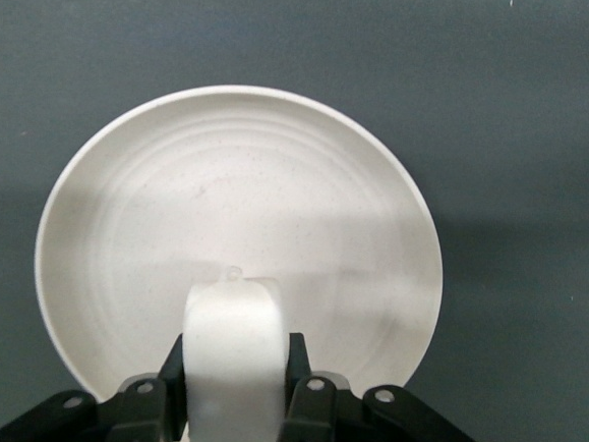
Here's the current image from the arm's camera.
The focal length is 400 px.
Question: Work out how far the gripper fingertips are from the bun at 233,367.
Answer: 3.9cm

